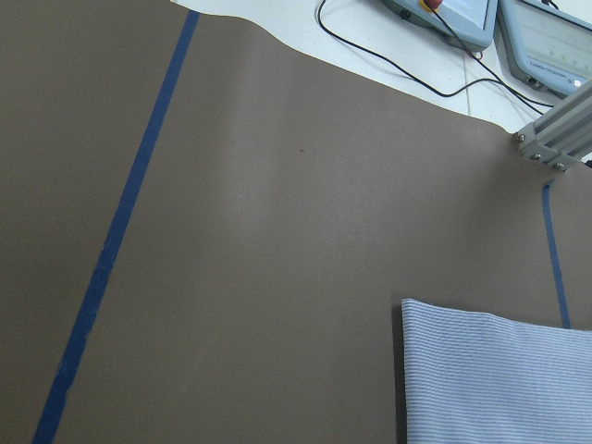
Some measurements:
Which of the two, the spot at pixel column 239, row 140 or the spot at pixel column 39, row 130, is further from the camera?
The spot at pixel column 239, row 140 is the farther one.
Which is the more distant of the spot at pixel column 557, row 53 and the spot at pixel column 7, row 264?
The spot at pixel column 557, row 53 sits farther back.
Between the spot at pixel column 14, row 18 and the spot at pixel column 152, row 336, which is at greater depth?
The spot at pixel column 14, row 18 is further away.
